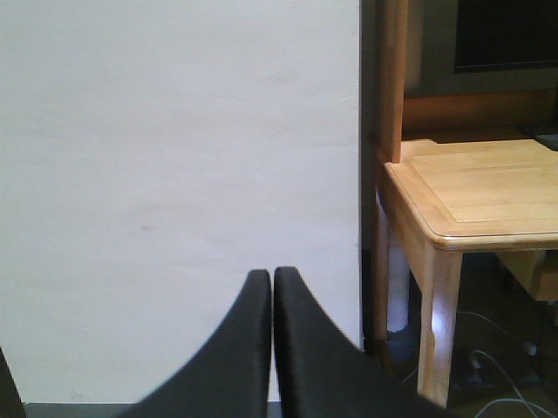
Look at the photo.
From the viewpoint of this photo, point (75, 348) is 106.0 centimeters away.
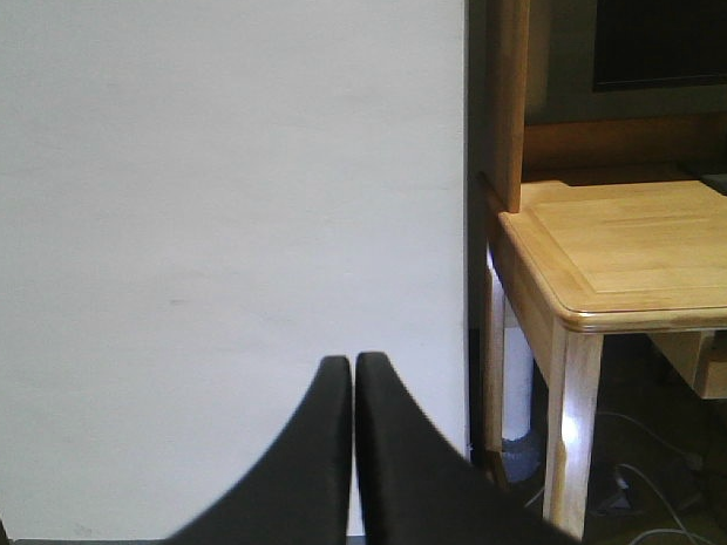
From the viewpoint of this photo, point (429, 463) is 7.9 centimeters away.
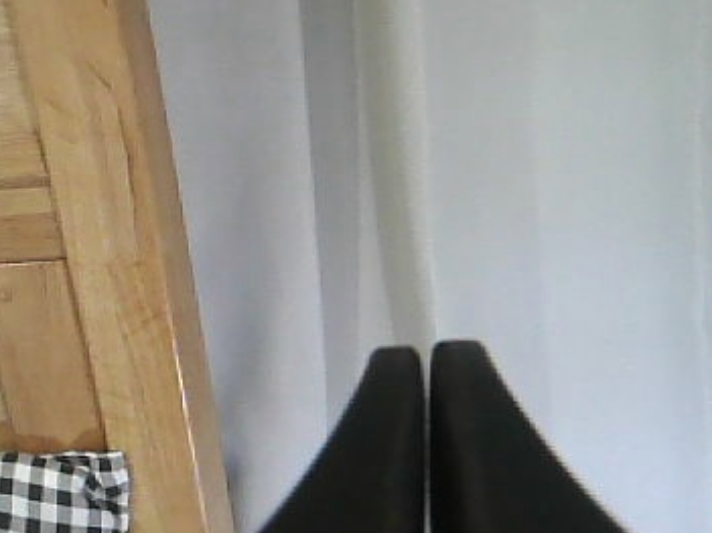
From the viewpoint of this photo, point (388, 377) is 11.1 centimeters away.
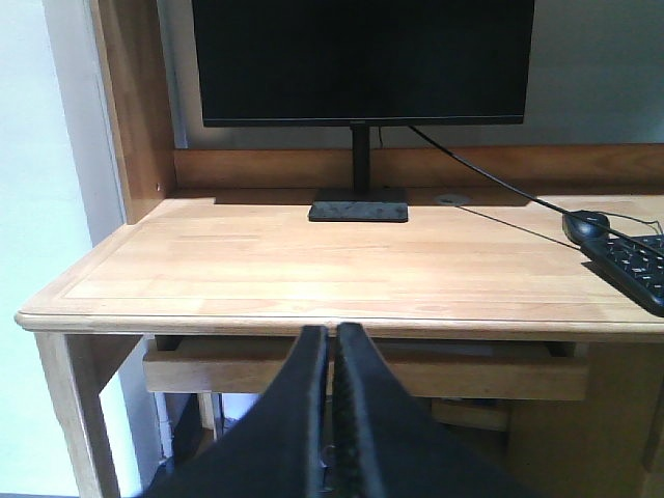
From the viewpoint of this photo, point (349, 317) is 57.9 centimeters away.
